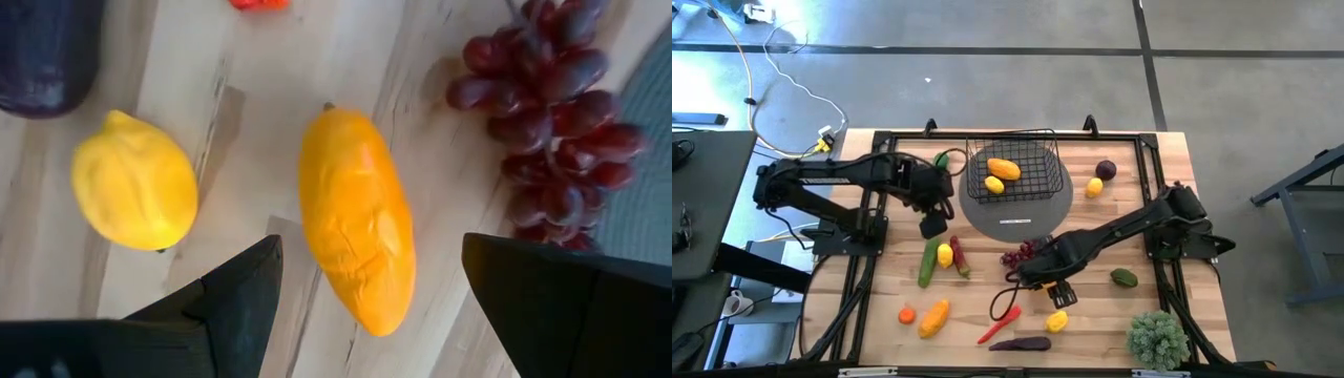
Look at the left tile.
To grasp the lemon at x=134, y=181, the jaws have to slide left.
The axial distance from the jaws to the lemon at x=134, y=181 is 5 centimeters.
